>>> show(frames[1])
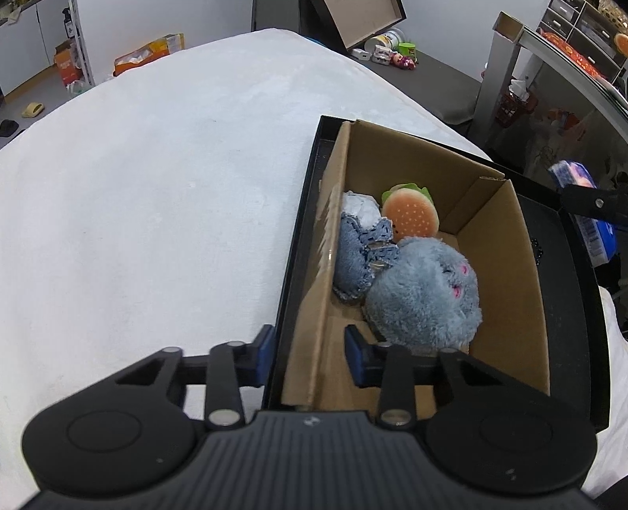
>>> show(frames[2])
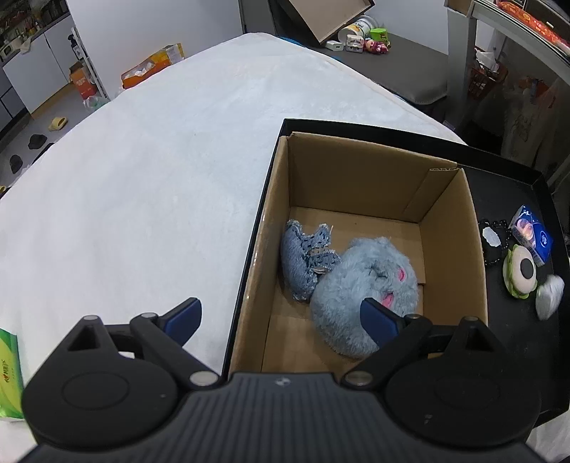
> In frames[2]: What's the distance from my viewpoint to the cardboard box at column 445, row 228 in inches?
About 7.8 inches.
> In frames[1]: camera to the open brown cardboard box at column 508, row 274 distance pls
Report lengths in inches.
It's about 7.7 inches away.
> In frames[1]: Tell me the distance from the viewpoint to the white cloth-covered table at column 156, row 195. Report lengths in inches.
The white cloth-covered table at column 156, row 195 sits about 10.6 inches away.
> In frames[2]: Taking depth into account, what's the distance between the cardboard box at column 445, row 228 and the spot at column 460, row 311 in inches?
Around 3.0 inches.
